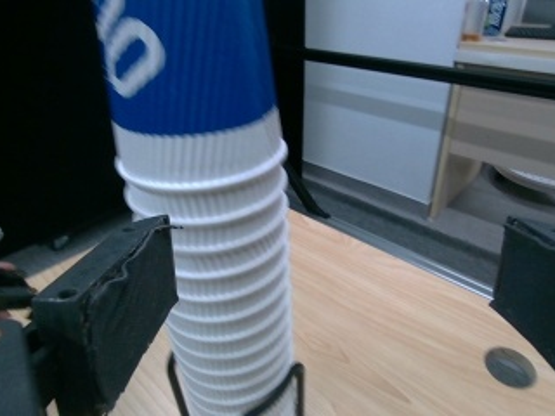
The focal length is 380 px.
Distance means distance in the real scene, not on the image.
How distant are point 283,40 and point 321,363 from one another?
4.754ft

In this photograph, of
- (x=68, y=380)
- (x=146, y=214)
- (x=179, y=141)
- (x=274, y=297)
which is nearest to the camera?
(x=68, y=380)

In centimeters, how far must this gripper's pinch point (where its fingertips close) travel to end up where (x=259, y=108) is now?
6.8

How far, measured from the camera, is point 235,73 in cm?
14.1

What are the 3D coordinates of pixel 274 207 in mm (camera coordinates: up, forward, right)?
(0, 179, -1)

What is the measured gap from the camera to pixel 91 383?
0.06 m

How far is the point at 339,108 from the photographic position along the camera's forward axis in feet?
5.73

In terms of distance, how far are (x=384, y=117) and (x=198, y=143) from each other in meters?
1.59

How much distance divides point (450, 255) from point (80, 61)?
4.936 feet

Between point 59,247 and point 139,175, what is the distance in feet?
5.22

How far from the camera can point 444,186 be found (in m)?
1.65

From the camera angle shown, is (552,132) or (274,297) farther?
(552,132)

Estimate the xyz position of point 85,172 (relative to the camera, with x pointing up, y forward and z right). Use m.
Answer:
(0.133, 1.452, -0.714)

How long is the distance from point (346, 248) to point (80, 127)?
1.18 m

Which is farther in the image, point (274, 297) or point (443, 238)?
point (443, 238)

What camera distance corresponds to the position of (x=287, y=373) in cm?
24.7

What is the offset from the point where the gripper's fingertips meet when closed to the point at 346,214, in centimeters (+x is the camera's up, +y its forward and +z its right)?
(-2.3, 164.7, 30.8)

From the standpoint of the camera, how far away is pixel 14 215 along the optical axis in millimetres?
1332

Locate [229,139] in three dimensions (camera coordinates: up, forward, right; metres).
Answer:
(0.027, 0.150, -0.018)

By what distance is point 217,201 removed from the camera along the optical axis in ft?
0.52

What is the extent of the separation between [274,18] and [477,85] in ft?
2.81

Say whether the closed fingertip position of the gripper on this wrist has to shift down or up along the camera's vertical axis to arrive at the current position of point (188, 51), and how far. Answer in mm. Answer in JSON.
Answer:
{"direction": "up", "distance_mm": 61}

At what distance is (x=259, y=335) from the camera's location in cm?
20.6

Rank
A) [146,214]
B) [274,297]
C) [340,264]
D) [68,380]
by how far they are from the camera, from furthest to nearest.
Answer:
[340,264] > [274,297] > [146,214] > [68,380]

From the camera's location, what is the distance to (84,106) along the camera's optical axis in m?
1.34

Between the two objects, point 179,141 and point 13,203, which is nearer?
point 179,141

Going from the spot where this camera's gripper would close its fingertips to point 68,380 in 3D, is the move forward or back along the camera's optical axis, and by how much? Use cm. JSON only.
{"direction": "back", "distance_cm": 4.8}
